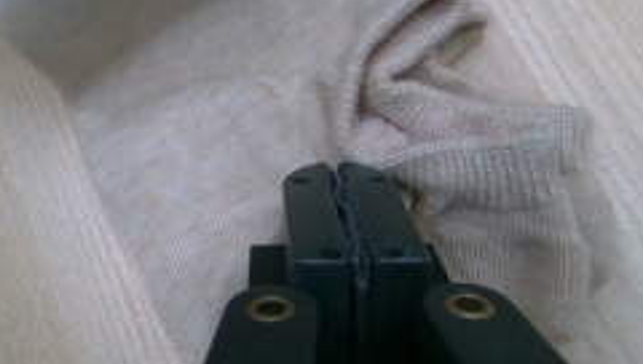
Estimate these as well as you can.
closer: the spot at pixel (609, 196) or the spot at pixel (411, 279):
spot at pixel (411, 279)
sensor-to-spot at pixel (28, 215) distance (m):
0.124
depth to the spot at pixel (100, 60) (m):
0.123
